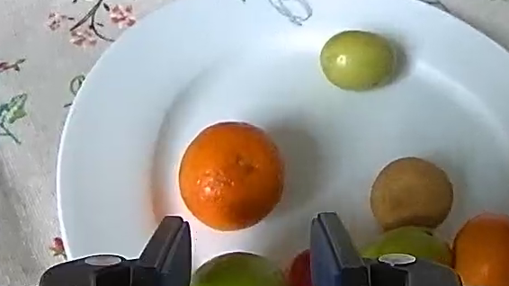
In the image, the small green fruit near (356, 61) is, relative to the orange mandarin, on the right.
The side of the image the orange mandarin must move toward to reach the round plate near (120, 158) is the left.
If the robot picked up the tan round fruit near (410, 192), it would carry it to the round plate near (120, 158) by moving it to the left in the frame.
